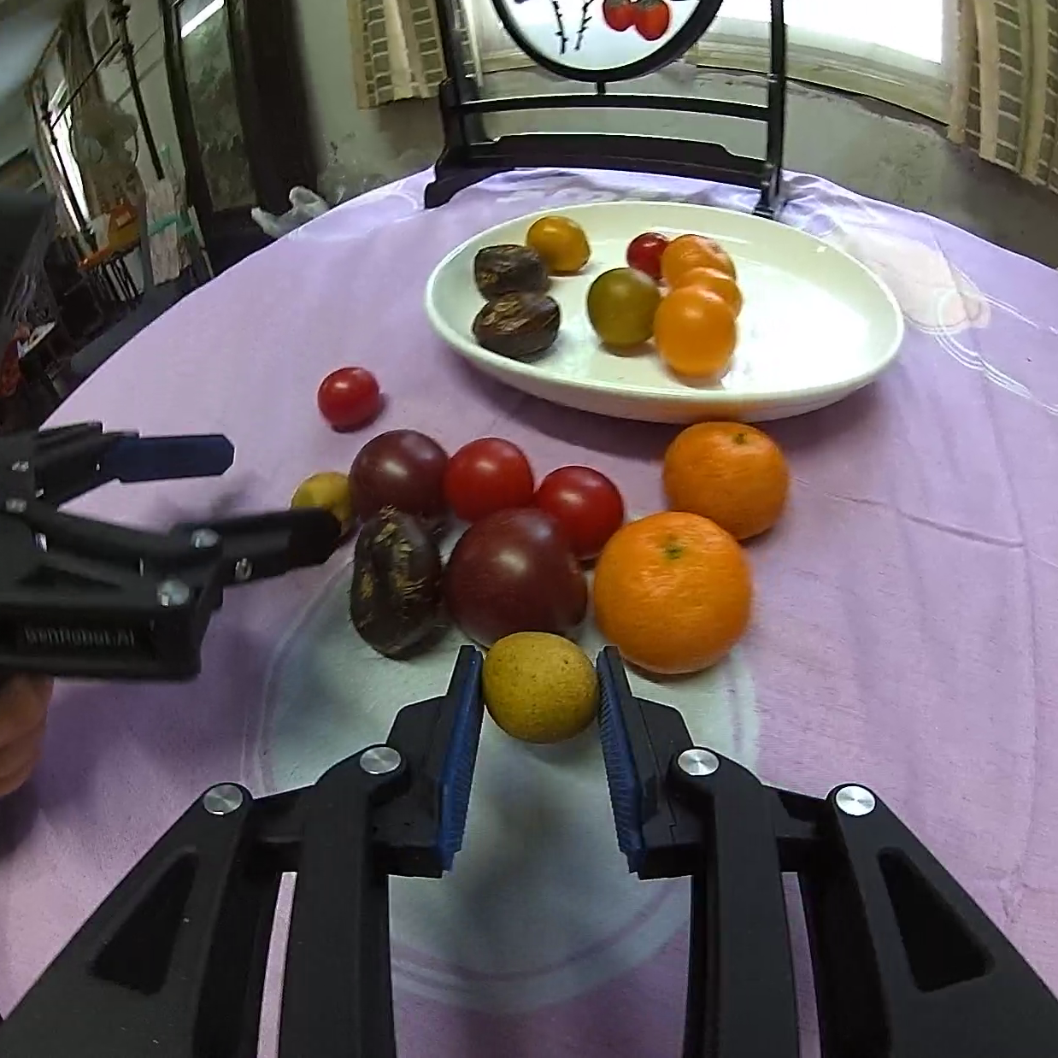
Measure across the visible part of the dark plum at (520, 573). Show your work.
True size ≈ 3.7 cm
Edge pixels: (444, 584), (580, 565)
Apparent size = √((580 - 444)² + (584 - 565)²) = 137 px
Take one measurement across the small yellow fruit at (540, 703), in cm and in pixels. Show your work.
True size ≈ 2.5 cm
Edge pixels: (540, 631), (540, 743)
Apparent size = 743 - 631 = 112 px
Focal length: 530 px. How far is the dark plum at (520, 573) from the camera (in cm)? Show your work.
Depth = focal length × true size / apparent size = 530 × 3.7 / 137 = 14.3 cm
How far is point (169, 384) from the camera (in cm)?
29.6
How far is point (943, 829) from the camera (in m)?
0.100
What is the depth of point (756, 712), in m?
0.136
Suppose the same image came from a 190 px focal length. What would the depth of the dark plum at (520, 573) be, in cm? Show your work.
Depth = focal length × true size / apparent size = 190 × 3.7 / 137 = 5.1 cm
